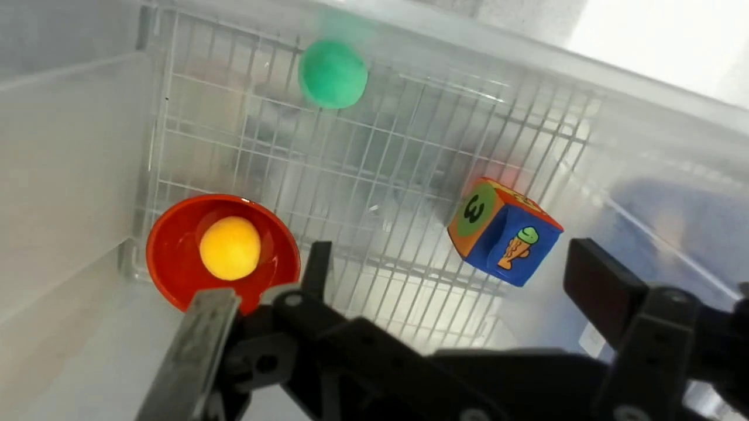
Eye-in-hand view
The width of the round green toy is 6.2 cm.
